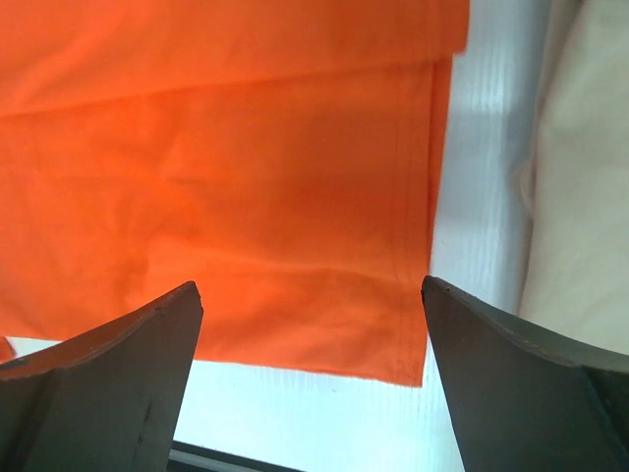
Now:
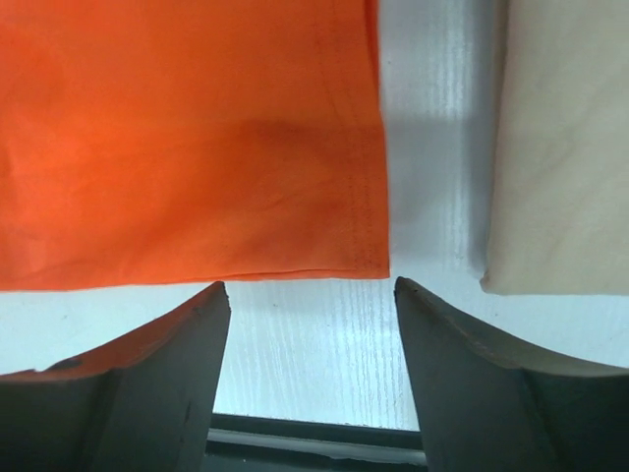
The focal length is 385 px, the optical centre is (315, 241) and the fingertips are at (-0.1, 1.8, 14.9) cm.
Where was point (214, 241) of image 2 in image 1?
[291, 342]
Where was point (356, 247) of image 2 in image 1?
[399, 364]
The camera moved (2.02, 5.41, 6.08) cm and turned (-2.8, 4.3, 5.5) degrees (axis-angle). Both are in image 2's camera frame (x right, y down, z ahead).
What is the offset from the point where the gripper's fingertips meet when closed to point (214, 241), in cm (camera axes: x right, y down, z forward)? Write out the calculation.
Match in image 1: (291, 342)
Lens distortion: small
With the camera's turn undone = (291, 342) rotated by (2.8, -4.3, -5.5) degrees = (271, 326)
Disparity in y = 326 − 241 = 85 px
Pixels from centre = 326 − 241 = 85 px
Depth = (focal length × move down − pixels from centre × move ahead) / disparity = (385 × 5.41 − 85 × 6.08) / 85 = (2082.85 − 516.8) / 85 = 1566.05 / 85 = 18.4 cm
Right of the camera = (x − centre x) × depth / focal length = (214 − 315) × 18.4 / 385 = -4.8 cm
Down from the camera = (y − centre y) × depth / focal length = (241 − 241) × 18.4 / 385 = 0.0 cm
Offset = (right, down, depth) − fingertips = (-4.8, 0.0, 18.4) − (-0.1, 1.8, 14.9) = (-4.7, -1.8, 3.5) cm
Would closing now pinch that exact spot? no
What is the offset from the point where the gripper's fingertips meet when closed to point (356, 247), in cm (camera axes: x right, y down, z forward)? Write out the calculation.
Match in image 1: (399, 364)
Lens distortion: small
With the camera's turn undone = (399, 364) rotated by (2.8, -4.3, -5.5) degrees = (378, 335)
Disparity in y = 335 − 247 = 88 px
Pixels from centre = 335 − 241 = 94 px
Depth = (focal length × move down − pixels from centre × move ahead) / disparity = (385 × 5.41 − 94 × 6.08) / 88 = (2082.85 − 571.52) / 88 = 1511.33 / 88 = 17.2 cm
Right of the camera = (x − centre x) × depth / focal length = (356 − 315) × 17.2 / 385 = 1.8 cm
Down from the camera = (y − centre y) × depth / focal length = (247 − 241) × 17.2 / 385 = 0.3 cm
Offset = (right, down, depth) − fingertips = (1.8, 0.3, 17.2) − (-0.1, 1.8, 14.9) = (1.9, -1.5, 2.3) cm
Would closing now pinch that exact spot? no
